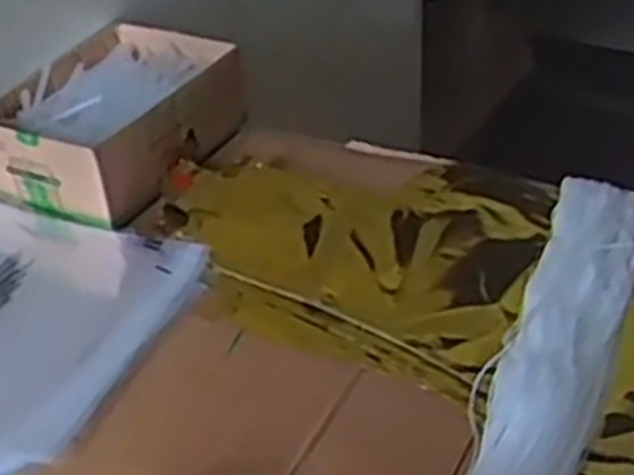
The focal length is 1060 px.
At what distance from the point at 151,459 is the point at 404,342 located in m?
0.17

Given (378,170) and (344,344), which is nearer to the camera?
(344,344)

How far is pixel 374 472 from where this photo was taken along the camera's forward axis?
57.9 cm

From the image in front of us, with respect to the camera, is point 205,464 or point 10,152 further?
point 10,152

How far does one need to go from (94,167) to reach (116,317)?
11.0 centimetres

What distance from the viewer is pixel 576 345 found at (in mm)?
627

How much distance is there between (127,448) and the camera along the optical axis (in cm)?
59.3

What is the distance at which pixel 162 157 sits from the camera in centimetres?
80.3

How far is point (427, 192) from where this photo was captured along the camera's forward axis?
0.81 m

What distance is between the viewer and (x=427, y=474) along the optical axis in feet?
1.90

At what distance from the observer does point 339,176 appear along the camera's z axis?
83.3 centimetres

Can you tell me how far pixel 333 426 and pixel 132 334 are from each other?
159 millimetres

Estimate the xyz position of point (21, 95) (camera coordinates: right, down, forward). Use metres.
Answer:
(-0.233, -0.112, 0.819)

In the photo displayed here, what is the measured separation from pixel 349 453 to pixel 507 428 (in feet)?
0.28

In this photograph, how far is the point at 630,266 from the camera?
2.303 feet

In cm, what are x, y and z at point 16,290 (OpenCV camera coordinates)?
(-20.2, 3.6, 70.3)

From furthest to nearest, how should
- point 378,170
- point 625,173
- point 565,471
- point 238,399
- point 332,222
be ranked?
1. point 625,173
2. point 378,170
3. point 332,222
4. point 238,399
5. point 565,471

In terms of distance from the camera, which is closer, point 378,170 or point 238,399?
point 238,399

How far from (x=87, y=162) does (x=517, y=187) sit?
32.4 centimetres

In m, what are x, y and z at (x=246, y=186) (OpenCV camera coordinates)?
(-0.054, -0.039, 0.799)

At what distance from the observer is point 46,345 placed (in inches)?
26.36

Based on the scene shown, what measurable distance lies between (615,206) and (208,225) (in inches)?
11.46

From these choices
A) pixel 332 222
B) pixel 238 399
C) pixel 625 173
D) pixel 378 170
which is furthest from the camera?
pixel 625 173
